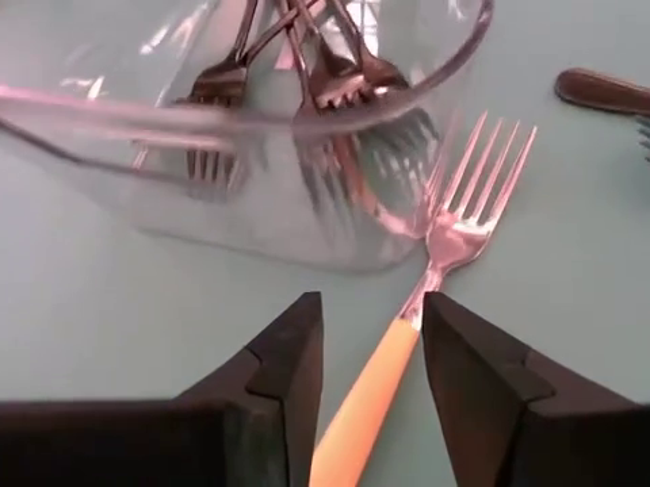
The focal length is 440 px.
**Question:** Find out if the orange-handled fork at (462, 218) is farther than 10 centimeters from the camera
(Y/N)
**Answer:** Y

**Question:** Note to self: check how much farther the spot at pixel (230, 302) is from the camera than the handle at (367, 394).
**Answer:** 3.3 centimeters

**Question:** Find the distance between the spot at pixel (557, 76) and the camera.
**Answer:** 19.9 centimeters

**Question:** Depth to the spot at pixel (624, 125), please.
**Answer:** 18.3 centimeters

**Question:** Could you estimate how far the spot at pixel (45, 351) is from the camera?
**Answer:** 19.1 centimeters

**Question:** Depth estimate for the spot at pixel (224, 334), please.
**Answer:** 17.8 centimeters

